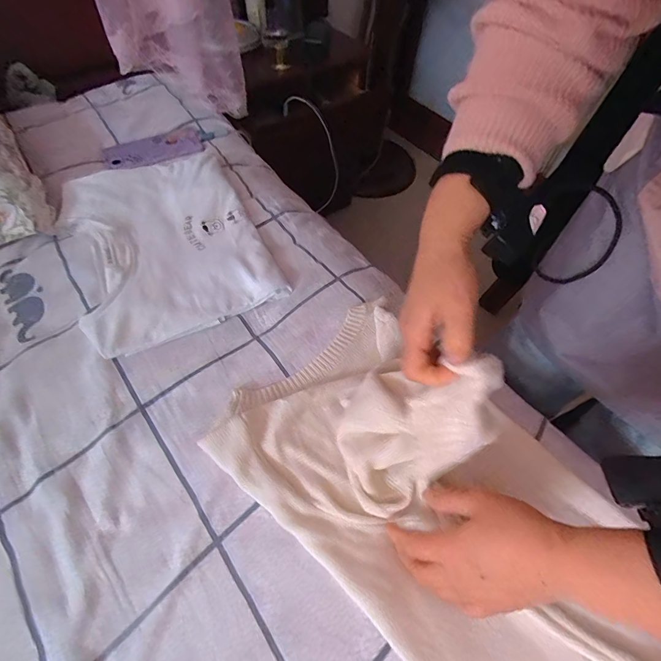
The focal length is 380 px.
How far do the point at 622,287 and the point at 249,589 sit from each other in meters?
0.487

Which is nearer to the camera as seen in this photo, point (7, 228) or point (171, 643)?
point (171, 643)

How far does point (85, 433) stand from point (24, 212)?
327 mm

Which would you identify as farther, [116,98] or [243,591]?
[116,98]

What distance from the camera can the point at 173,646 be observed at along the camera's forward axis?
29.7 centimetres

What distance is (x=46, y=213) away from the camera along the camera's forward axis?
1.713ft

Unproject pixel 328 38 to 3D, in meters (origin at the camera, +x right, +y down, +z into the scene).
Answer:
(-0.006, -0.797, 1.035)

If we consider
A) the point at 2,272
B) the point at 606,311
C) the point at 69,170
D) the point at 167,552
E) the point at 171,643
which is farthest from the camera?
the point at 69,170

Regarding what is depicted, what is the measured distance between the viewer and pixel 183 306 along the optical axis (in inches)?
17.99

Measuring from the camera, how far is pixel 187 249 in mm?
524

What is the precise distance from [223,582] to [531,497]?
1.017 ft

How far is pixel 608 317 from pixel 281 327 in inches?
15.20

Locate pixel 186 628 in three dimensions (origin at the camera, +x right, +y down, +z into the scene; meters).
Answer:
(-0.116, 0.239, 0.304)

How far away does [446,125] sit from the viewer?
3.889ft

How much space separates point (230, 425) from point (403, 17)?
1.346 metres

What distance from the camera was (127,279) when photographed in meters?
0.471

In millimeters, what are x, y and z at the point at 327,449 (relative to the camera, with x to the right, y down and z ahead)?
(-3, 119, 379)

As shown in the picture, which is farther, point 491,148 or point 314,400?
point 314,400

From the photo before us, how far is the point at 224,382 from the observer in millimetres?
418

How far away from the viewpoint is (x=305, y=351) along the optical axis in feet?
1.494

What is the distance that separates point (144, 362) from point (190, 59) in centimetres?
57.9

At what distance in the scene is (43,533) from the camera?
332 mm

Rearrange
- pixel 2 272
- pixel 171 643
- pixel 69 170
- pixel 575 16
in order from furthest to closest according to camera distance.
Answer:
1. pixel 69 170
2. pixel 2 272
3. pixel 171 643
4. pixel 575 16
